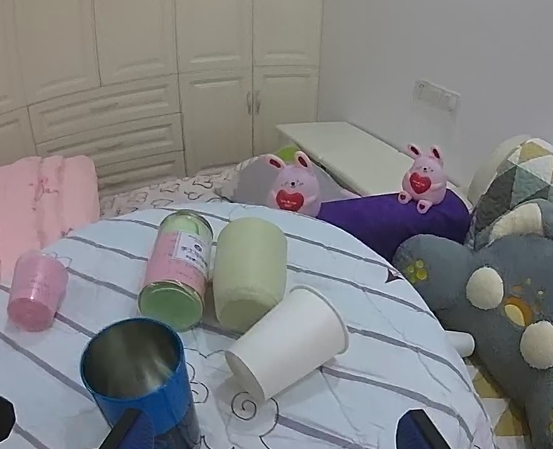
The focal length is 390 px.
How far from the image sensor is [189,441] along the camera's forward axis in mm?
233

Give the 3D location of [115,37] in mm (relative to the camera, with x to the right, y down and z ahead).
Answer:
(-760, -963, 1641)

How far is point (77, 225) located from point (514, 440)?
4.035 ft

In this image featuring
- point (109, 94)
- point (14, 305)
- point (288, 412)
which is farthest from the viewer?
point (109, 94)

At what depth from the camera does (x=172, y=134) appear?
200.0cm

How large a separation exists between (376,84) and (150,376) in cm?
172.4

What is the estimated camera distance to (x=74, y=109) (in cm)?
172.8

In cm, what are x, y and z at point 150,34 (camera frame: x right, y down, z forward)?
(-60.4, -98.0, 170.3)

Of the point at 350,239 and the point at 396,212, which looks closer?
the point at 350,239

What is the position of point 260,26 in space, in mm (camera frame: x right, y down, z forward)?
(-78, -1070, 1878)

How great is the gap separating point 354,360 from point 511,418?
540 mm

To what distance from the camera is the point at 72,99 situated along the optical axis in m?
1.697

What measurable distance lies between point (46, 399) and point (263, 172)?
1206 millimetres

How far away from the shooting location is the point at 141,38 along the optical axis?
5.565 feet

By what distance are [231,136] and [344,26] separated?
0.864m

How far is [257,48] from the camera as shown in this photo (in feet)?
6.361

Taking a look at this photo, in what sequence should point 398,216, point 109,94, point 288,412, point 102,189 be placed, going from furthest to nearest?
point 102,189
point 109,94
point 398,216
point 288,412

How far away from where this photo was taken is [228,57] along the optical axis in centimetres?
191.0

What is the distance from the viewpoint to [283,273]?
379mm

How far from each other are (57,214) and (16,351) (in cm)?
84.0

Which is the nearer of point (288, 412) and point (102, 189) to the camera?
point (288, 412)

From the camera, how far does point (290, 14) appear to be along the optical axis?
1892 millimetres

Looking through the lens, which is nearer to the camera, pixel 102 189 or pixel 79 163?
pixel 79 163
